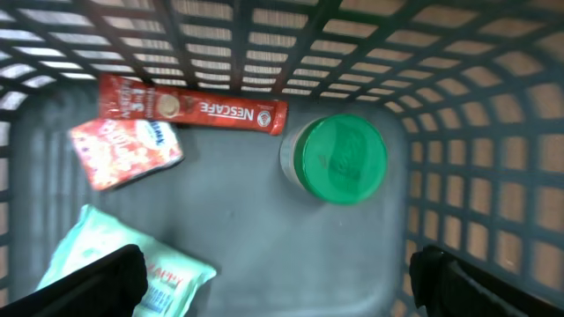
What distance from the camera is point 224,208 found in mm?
274

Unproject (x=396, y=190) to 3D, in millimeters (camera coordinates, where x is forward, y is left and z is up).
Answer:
(303, -120, -34)

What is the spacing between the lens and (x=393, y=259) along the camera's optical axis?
303 mm

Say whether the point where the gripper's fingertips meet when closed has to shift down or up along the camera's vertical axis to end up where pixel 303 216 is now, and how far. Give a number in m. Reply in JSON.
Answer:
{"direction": "down", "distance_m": 0.024}

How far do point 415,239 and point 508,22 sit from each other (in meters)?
0.210

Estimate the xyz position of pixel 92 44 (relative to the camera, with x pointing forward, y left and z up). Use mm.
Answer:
(169, 114, 69)

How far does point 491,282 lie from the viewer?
0.067 meters

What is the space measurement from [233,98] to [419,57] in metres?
0.150

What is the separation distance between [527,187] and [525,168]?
1.2cm

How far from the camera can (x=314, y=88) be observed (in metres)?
0.244

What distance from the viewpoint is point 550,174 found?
171mm

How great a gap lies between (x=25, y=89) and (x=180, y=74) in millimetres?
120

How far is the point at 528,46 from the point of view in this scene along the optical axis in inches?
5.87

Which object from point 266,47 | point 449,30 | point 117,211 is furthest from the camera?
point 117,211

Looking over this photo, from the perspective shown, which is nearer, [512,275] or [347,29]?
[347,29]

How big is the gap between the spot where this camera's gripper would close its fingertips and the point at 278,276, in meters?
0.207

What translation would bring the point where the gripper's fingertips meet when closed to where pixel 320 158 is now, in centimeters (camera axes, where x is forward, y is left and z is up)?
(10.7, -2.7, 3.4)

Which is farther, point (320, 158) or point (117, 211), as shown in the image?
point (117, 211)

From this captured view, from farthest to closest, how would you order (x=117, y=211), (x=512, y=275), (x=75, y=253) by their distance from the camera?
(x=117, y=211) → (x=75, y=253) → (x=512, y=275)

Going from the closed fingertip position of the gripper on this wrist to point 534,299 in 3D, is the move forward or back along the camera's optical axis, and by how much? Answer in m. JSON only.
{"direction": "back", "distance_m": 0.035}

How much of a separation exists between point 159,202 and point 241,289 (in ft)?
0.378

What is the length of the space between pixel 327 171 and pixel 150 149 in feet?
0.481

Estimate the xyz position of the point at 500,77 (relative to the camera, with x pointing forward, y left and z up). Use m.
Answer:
(0.178, -0.137, 0.052)

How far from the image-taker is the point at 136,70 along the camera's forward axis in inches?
8.25

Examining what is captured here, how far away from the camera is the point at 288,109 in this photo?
279 mm

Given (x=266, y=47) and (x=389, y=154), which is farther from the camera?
(x=389, y=154)

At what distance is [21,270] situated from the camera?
0.238 metres
